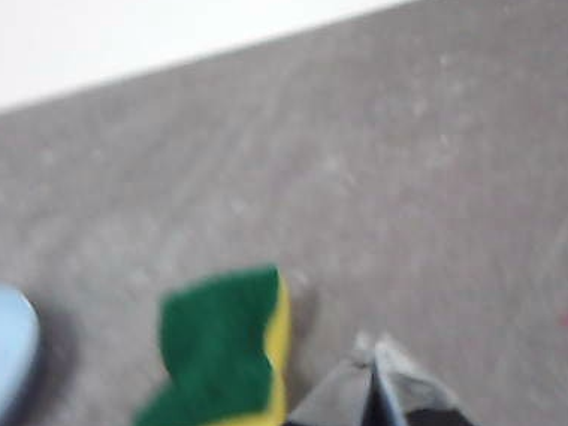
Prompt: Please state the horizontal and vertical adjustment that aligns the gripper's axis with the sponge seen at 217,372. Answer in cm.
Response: left 7.1 centimeters / down 10.0 centimeters

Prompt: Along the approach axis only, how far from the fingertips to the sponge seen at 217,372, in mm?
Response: 146 millimeters

